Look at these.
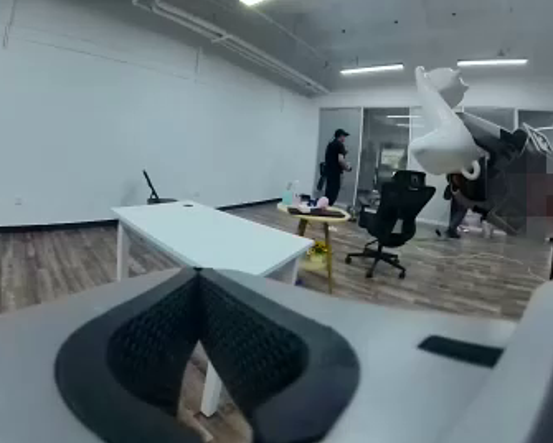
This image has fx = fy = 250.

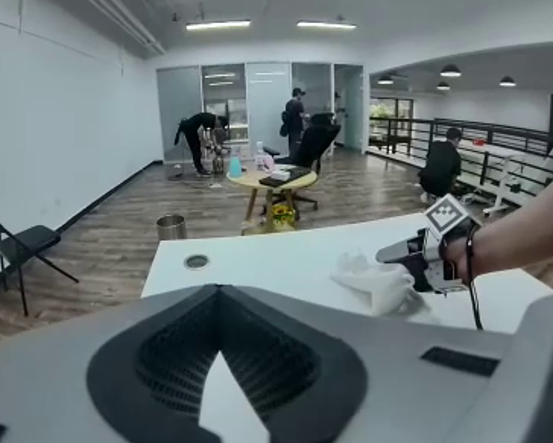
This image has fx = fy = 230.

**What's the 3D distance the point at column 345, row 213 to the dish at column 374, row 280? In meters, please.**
2.37 m

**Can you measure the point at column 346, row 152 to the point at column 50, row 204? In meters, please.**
6.47 m

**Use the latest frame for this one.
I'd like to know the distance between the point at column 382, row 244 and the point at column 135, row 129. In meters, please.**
4.78 m

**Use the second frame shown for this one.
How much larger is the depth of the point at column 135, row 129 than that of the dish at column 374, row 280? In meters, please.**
3.33 m

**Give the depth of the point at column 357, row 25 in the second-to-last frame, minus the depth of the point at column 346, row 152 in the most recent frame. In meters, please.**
-2.14 m

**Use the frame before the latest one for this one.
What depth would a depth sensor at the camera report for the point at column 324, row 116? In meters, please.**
6.23 m

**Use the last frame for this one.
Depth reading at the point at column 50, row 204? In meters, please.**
1.64 m

